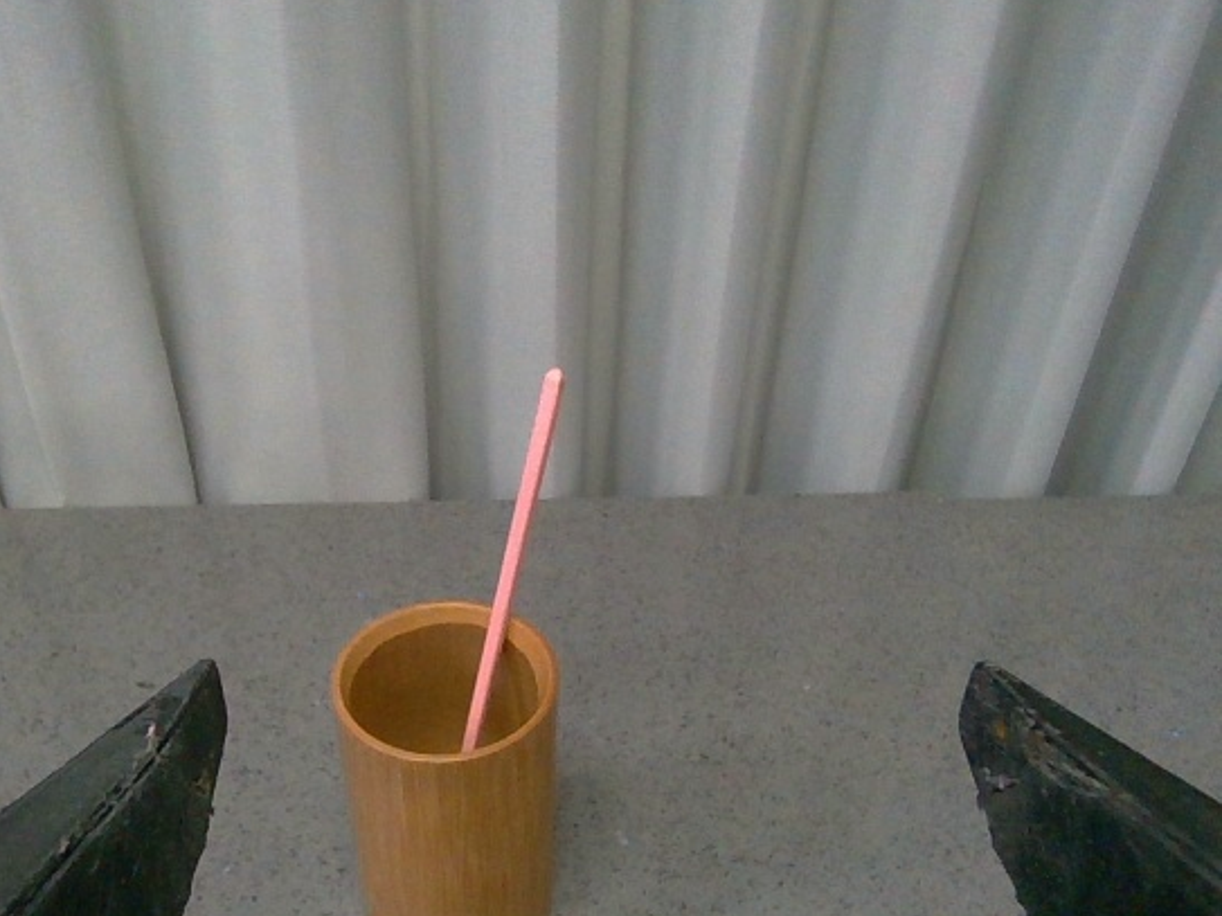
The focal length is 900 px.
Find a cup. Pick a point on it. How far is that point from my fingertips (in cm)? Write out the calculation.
Where the fingertips would meet: pixel (573, 684), depth ≈ 10.0 cm
Cup: pixel (448, 822), depth ≈ 29.9 cm
Ahead = object depth − fingertip depth = 29.9 − 10.0 = 19.9 cm
Right of the fingertips ≈ -2.6 cm
Down from the fingertips ≈ 9.1 cm
Total distance = √(ahead² + right² + down²) = √(19.9² + (-2.6)² + 9.1²) = 22.0 cm
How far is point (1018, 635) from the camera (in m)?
0.526
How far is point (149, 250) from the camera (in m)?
0.582
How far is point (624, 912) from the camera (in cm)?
37.4
